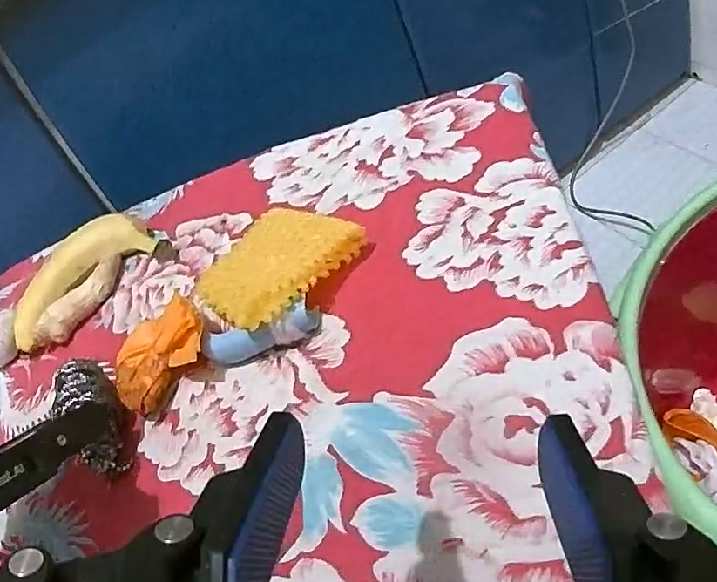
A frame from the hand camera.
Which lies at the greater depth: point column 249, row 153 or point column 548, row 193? point column 249, row 153
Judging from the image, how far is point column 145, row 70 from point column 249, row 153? 18.2cm
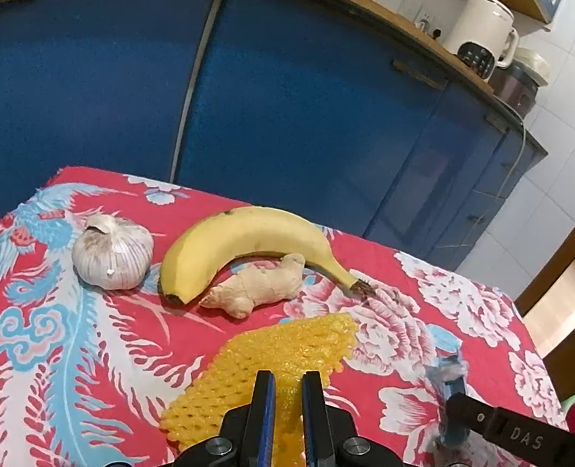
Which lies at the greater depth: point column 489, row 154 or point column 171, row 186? point column 489, row 154
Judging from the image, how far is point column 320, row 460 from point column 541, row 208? 136.1cm
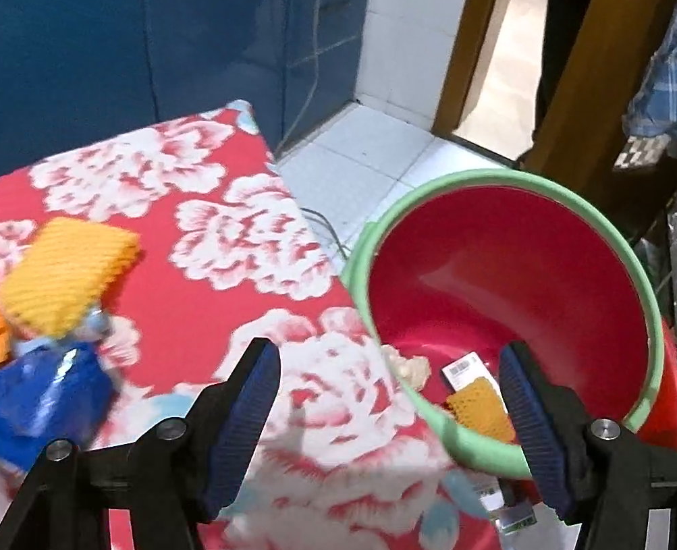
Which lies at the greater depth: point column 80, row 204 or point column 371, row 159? point column 371, row 159
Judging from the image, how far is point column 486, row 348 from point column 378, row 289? 21.8cm
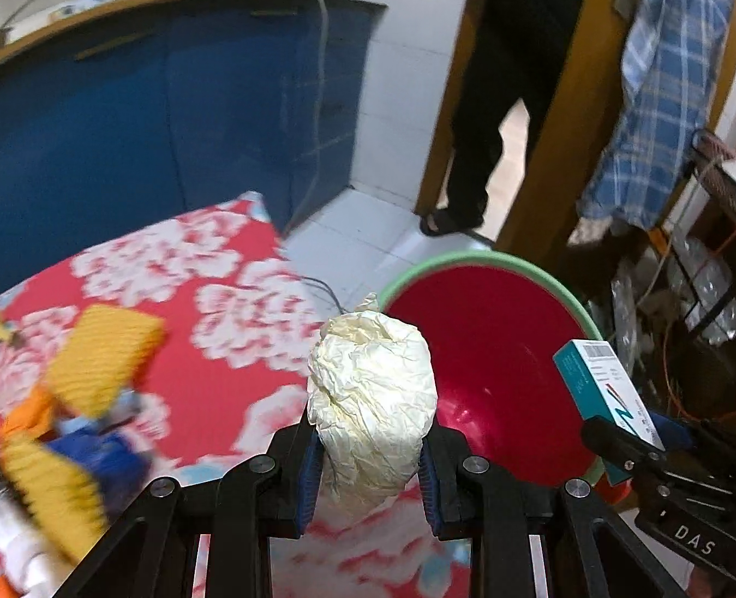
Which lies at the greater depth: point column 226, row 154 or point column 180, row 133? point column 226, row 154
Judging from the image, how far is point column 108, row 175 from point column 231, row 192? 34.8cm
